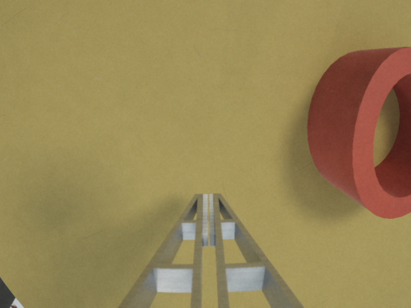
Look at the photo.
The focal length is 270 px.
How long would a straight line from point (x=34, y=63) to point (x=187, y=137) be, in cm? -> around 10.3 centimeters
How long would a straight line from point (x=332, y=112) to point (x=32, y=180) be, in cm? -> around 18.6 centimeters
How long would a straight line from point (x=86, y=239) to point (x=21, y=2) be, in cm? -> around 16.0 centimeters
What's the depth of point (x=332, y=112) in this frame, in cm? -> around 13.3 centimeters
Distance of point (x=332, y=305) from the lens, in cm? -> around 21.7 centimeters
